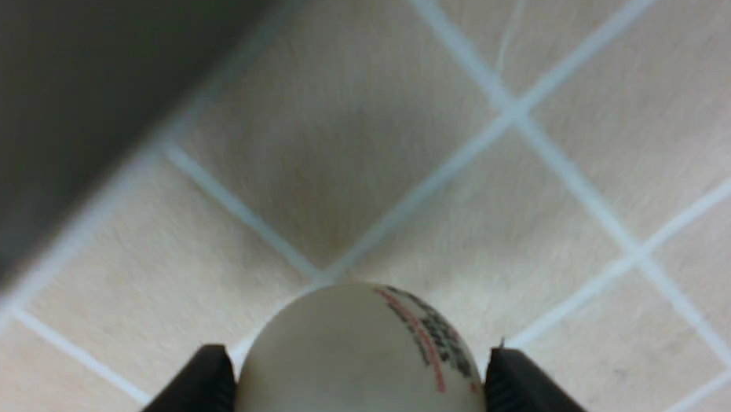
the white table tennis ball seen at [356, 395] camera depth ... 9.7 cm
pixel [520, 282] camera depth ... 14.0 cm
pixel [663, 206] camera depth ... 13.4 cm
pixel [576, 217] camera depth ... 13.4 cm
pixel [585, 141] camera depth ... 12.6 cm
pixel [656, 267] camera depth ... 14.0 cm
